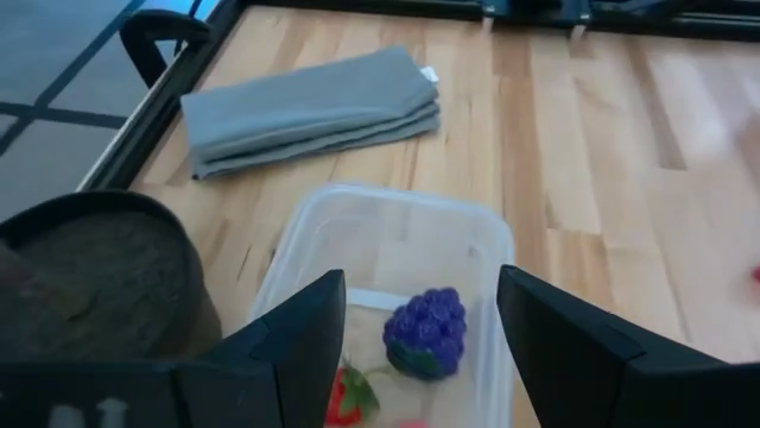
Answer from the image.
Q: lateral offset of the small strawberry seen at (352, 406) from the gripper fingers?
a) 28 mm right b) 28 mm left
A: b
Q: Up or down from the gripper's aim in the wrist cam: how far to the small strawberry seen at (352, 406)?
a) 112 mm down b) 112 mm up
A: a
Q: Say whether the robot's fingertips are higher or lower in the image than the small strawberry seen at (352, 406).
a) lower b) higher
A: b
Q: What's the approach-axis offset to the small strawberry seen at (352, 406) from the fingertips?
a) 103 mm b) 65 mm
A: b
